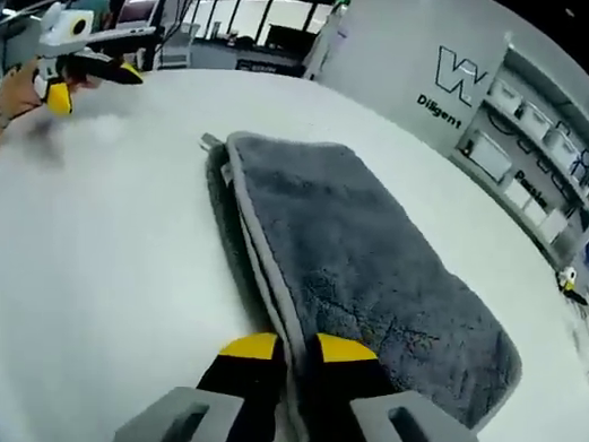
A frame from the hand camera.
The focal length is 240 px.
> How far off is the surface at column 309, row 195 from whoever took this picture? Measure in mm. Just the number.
193
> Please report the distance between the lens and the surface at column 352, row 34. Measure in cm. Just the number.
200.6
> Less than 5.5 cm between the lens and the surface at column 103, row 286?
No.
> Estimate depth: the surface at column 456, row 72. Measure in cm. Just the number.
165.2
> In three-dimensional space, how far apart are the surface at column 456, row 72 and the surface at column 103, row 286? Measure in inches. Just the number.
110.6
